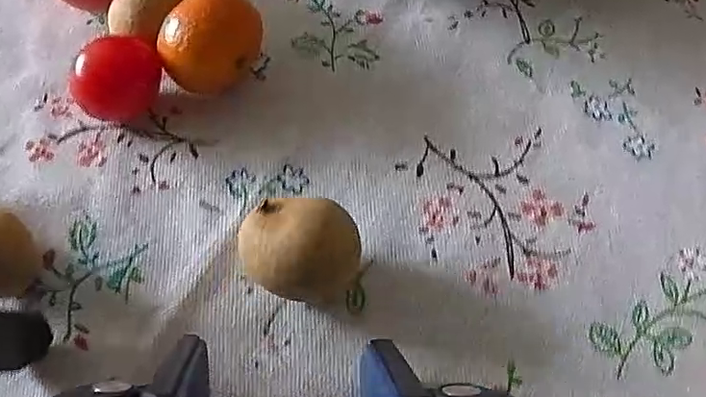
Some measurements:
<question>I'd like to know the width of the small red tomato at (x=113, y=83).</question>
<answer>27mm</answer>
